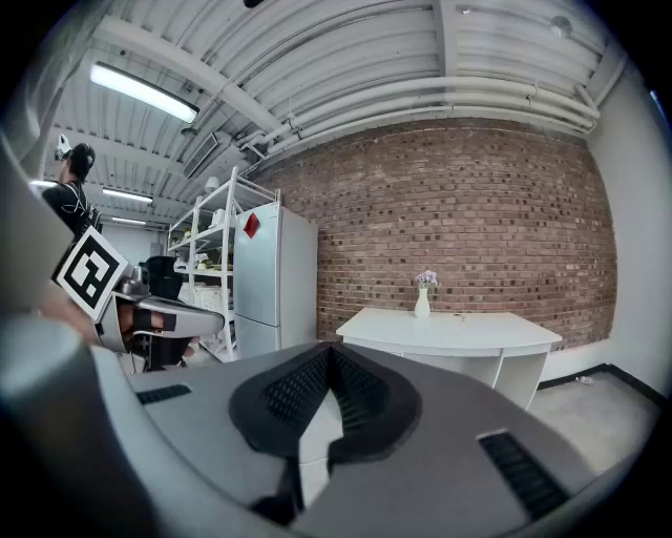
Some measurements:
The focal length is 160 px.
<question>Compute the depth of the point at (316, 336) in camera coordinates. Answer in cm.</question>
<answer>149</answer>
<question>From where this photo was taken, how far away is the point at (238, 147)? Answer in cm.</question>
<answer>162</answer>
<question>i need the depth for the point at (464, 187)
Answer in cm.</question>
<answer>100</answer>
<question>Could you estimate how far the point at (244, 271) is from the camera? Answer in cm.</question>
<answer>114</answer>
